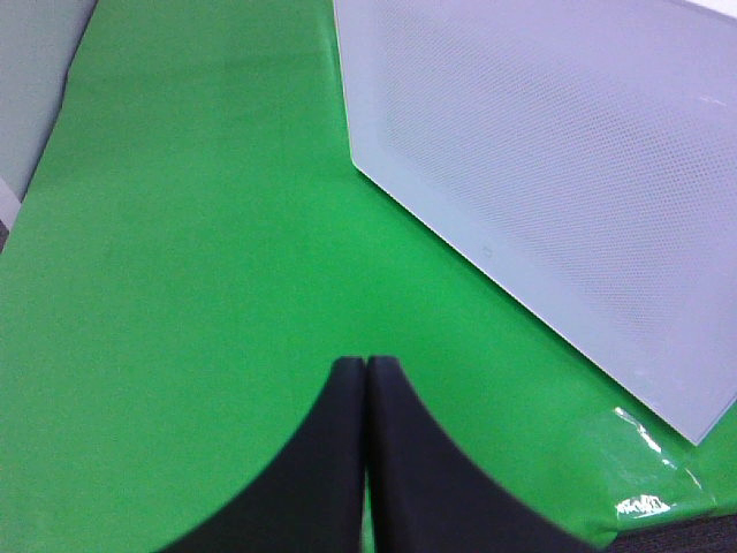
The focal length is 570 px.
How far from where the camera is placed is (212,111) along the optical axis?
2.100ft

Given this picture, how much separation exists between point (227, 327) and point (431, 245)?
17.8 centimetres

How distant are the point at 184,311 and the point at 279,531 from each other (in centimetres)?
41.7

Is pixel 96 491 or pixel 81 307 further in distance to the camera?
pixel 81 307

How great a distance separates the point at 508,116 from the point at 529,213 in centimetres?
6.5

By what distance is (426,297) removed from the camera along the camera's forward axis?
0.442 metres

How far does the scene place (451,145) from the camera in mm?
385

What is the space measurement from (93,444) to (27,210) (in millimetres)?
279

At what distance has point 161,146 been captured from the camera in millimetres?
604

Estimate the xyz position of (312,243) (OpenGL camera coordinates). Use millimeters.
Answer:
(-47, 7, -491)

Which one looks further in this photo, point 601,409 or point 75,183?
point 75,183

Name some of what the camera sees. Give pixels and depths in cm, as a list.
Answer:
- door [554, 173]: 31.8 cm

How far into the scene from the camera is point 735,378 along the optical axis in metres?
0.289

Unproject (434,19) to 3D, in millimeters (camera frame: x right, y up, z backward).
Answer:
(40, 136, -334)

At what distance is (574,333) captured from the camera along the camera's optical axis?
15.18 inches

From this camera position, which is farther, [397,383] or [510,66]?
[510,66]

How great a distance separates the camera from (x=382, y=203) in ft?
1.694

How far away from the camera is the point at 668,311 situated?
0.995 ft
